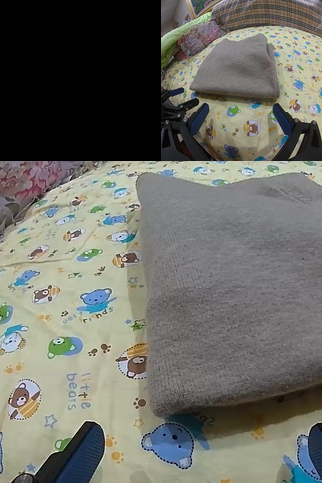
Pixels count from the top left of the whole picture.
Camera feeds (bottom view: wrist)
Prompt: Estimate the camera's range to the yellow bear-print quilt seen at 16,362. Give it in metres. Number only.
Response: 0.191

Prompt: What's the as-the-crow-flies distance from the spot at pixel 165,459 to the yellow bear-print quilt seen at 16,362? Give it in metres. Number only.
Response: 0.138

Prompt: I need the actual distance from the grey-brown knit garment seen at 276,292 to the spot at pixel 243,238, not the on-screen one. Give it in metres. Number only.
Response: 0.050

